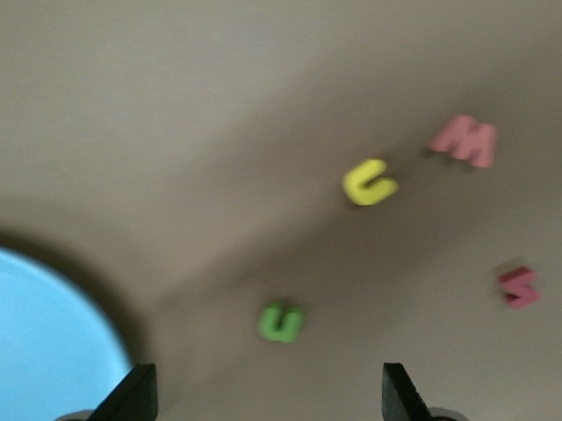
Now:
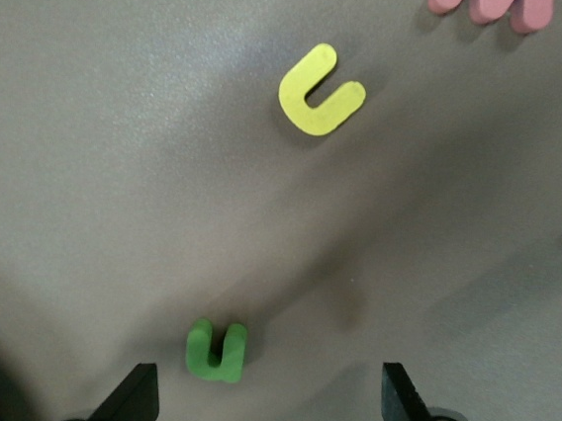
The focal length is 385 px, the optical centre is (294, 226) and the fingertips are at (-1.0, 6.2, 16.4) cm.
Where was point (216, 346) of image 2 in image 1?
[280, 318]
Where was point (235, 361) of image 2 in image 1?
[292, 329]
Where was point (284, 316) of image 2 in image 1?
[325, 304]
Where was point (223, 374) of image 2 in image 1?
[281, 336]
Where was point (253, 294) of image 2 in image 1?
[309, 289]
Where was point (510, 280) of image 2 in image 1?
[456, 298]
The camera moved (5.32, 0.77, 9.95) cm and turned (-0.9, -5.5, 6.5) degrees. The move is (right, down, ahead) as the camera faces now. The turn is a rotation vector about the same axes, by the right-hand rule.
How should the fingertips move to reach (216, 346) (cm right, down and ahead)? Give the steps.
Match in image 1: (280, 318)
Lens distortion: small
Without the rotation = (280, 318) rotated by (0.9, 5.5, -6.5) degrees = (327, 311)
Parallax in x = 327 − 216 = 111 px
Pixels from centre = 327 − 294 = 33 px
Depth = (focal length × move right − pixels from centre × move ahead) / parallax = (385 × 5.32 − 33 × 9.95) / 111 = (2048.2 − 328.35) / 111 = 1719.85 / 111 = 15.5 cm
Right of the camera = (x − centre x) × depth / focal length = (216 − 294) × 15.5 / 385 = -3.1 cm
Down from the camera = (y − centre y) × depth / focal length = (346 − 226) × 15.5 / 385 = 4.8 cm
Offset = (right, down, depth) − fingertips = (-3.1, 4.8, 15.5) − (-1.0, 6.2, 16.4) = (-2.1, -1.4, -0.9) cm
Between the fingers? maybe
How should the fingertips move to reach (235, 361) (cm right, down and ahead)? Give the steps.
Match in image 1: (292, 329)
Lens distortion: small
Without the rotation = (292, 329) rotated by (0.9, 5.5, -6.5) degrees = (340, 321)
Parallax in x = 340 − 235 = 105 px
Pixels from centre = 340 − 294 = 46 px
Depth = (focal length × move right − pixels from centre × move ahead) / parallax = (385 × 5.32 − 46 × 9.95) / 105 = (2048.2 − 457.7) / 105 = 1590.5 / 105 = 15.1 cm
Right of the camera = (x − centre x) × depth / focal length = (235 − 294) × 15.1 / 385 = -2.3 cm
Down from the camera = (y − centre y) × depth / focal length = (361 − 226) × 15.1 / 385 = 5.3 cm
Offset = (right, down, depth) − fingertips = (-2.3, 5.3, 15.1) − (-1.0, 6.2, 16.4) = (-1.3, -0.9, -1.3) cm
Between the fingers? maybe
